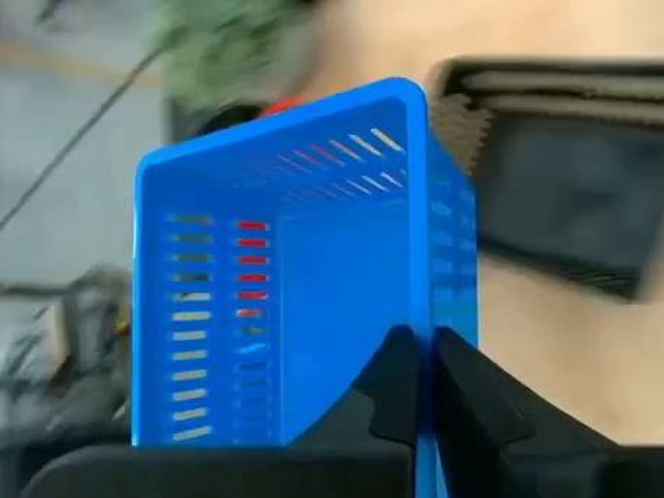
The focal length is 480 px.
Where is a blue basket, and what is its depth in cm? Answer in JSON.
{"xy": [305, 232], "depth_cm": 18.4}
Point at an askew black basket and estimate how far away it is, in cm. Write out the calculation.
Position in the image: (566, 132)
Endpoints: (521, 260), (581, 62)
Span in pixels = √((581 − 521)² + (260 − 62)²) = 207 px
True span ≈ 11.5 cm
Distance = focal length × true span / span in pixels = 480 × 11.5 / 207 = 26.7 cm
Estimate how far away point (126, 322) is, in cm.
240.1
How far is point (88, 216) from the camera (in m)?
2.84
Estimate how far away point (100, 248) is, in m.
2.69
